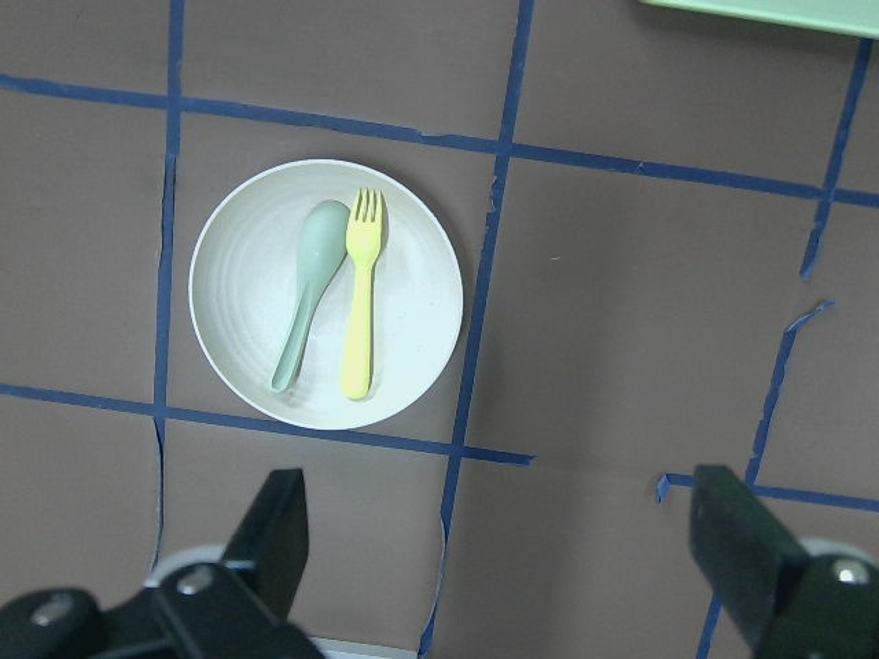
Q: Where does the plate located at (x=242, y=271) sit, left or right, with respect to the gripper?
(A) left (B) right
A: A
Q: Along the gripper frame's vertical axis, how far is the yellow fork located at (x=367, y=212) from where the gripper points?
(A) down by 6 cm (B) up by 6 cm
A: B
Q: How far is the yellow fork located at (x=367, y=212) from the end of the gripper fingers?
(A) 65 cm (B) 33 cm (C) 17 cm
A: B
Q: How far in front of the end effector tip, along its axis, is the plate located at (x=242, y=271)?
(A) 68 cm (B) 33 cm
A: B
